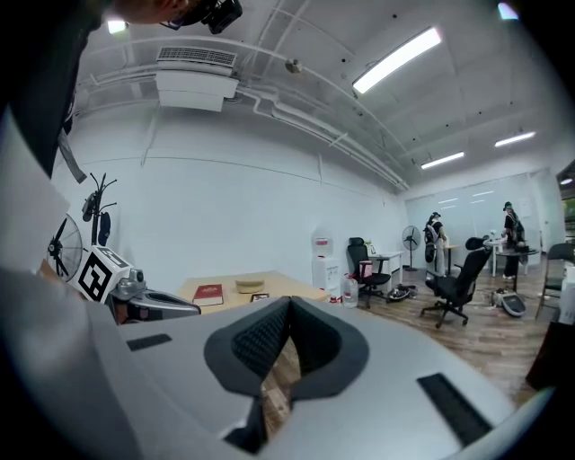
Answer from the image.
Query: Compute the depth of the table near (x=231, y=300) in camera coordinates. I need it in metres. No need to be exact. Number only.
Result: 0.8
Query: Does point (x=363, y=220) lie beyond 4 m of the camera?
Result: Nope.
Query: I want the one farther from the camera, point (x=393, y=216) or point (x=315, y=230).
Result: point (x=393, y=216)
Query: Which would the camera see as farther away: point (x=241, y=258) or point (x=312, y=114)?
Result: point (x=312, y=114)
Query: Quick one: depth of point (x=263, y=259)? I need it in metres. No need to be exact. Number only.
Result: 1.7
